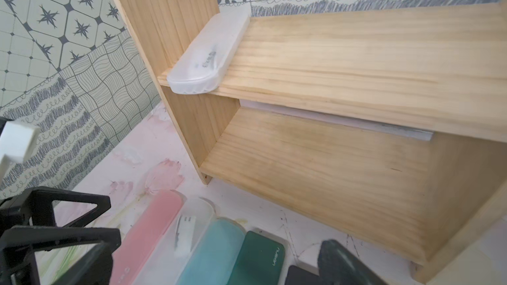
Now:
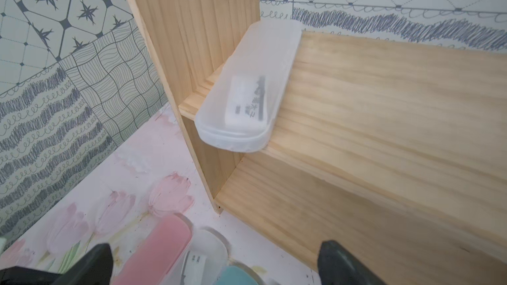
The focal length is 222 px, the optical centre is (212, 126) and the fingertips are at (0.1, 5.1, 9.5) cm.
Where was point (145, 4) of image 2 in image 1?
out of view
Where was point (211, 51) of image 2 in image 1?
[180, 37]
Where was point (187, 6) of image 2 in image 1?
[156, 1]
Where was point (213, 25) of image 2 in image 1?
[179, 16]
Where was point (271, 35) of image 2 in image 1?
[224, 20]
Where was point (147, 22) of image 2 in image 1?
[127, 11]
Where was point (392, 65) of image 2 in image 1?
[309, 27]
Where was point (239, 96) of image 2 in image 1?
[198, 58]
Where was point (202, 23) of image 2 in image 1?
[169, 14]
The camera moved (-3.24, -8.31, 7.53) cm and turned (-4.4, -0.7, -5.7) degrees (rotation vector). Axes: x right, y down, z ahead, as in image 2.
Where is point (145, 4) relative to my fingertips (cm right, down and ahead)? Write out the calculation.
Same point in image 1: out of view, so can't triangulate
Depth ≈ 19.4 cm
Right of the camera ≈ -5.8 cm
Down from the camera ≈ -10.0 cm
Offset = (right, down, depth) − fingertips = (-5.8, -10.0, 19.4) − (0.1, 5.1, 9.5) = (-5.9, -15.1, 9.9) cm
Between the fingers? no
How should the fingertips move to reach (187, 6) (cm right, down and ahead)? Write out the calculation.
Same point in image 1: (156, 1)
Lens distortion: small, but non-square pixels can throw off triangulation
Depth ≈ 23.0 cm
Right of the camera ≈ -2.6 cm
Down from the camera ≈ -11.6 cm
Offset = (right, down, depth) − fingertips = (-2.6, -11.6, 23.0) − (0.1, 5.1, 9.5) = (-2.7, -16.7, 13.5) cm
Between the fingers? no
